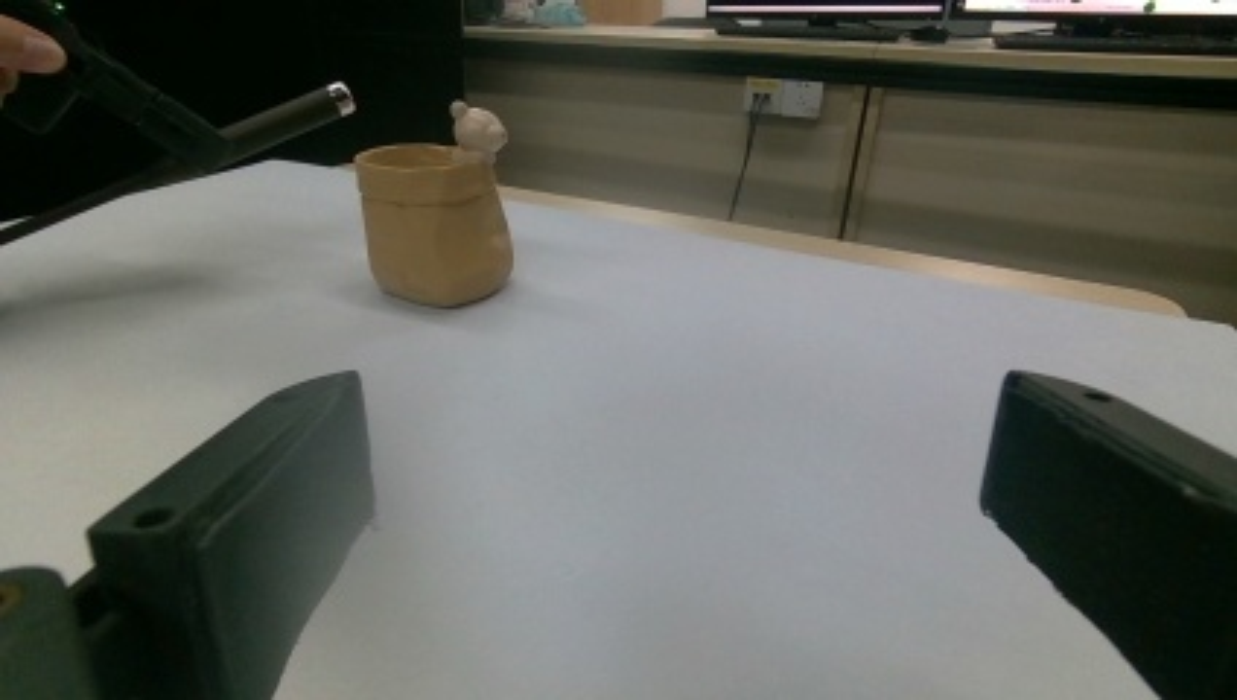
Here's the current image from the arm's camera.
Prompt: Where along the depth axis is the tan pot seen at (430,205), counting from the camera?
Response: The tan pot seen at (430,205) sits about 0.335 m away.

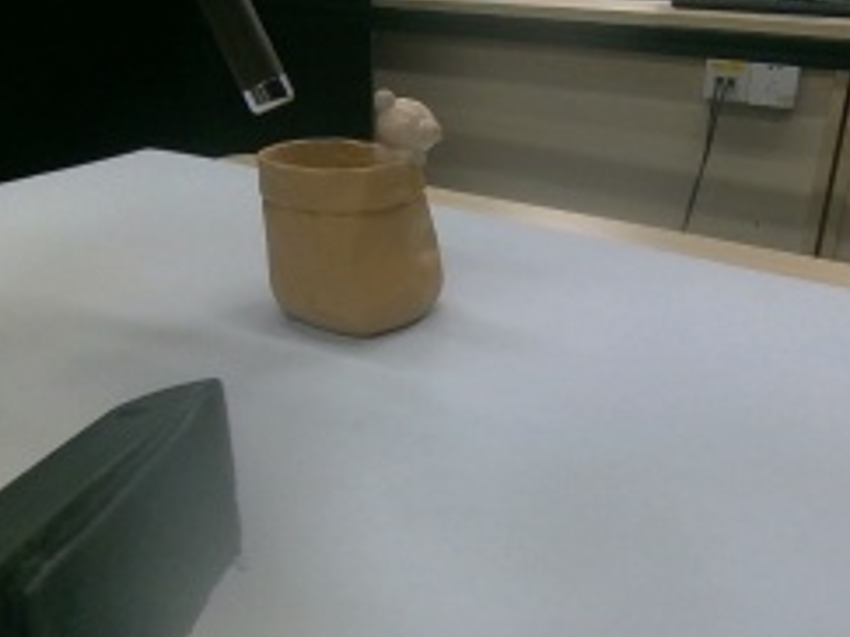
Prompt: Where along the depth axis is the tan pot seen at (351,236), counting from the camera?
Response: The tan pot seen at (351,236) sits about 0.338 m away.

